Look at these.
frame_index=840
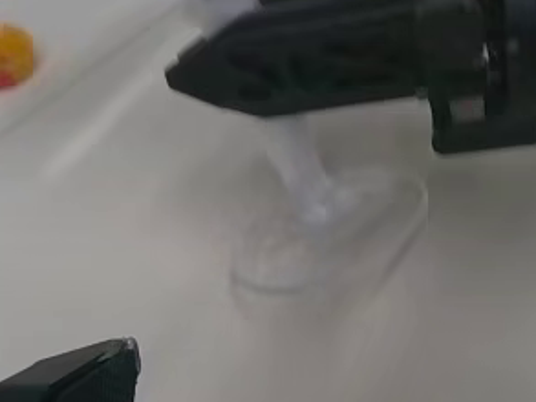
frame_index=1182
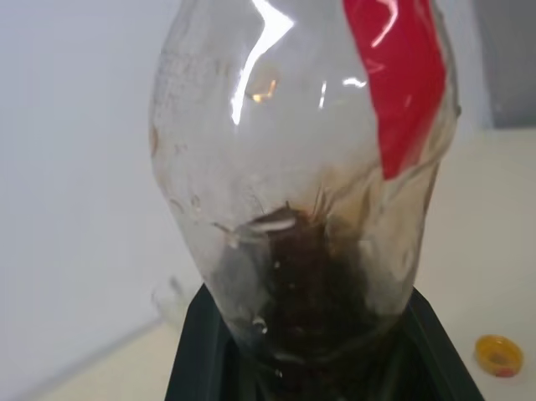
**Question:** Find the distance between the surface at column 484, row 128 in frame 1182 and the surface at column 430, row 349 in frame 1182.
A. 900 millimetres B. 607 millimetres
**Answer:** A

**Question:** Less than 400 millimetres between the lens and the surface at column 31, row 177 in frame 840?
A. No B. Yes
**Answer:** B

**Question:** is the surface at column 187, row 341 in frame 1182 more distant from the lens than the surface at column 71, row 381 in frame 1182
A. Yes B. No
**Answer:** B

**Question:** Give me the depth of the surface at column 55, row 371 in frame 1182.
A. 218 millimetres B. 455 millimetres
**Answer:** B

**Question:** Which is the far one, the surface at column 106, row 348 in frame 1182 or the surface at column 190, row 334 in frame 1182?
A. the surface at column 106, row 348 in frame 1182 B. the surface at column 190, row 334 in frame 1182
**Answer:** A

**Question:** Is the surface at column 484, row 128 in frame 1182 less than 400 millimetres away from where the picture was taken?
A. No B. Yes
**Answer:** A

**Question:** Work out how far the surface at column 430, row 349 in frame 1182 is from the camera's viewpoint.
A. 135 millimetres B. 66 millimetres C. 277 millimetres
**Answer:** B

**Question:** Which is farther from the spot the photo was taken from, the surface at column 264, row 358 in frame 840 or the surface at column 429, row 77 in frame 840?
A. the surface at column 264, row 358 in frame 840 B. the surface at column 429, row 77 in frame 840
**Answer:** A

